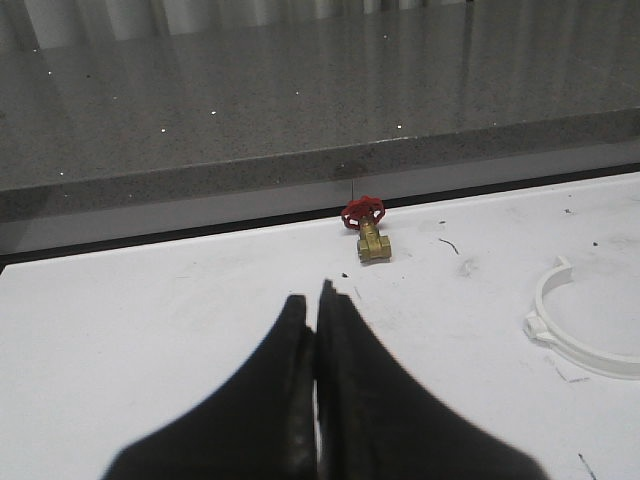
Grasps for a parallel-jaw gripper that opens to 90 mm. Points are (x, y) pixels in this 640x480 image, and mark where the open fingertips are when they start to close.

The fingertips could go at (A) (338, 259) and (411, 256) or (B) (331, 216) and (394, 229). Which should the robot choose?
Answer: A

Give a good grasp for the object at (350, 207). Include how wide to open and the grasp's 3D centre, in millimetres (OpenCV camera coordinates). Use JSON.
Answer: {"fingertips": [[342, 237], [397, 235]], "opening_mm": 60, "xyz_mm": [55, 21, 547]}

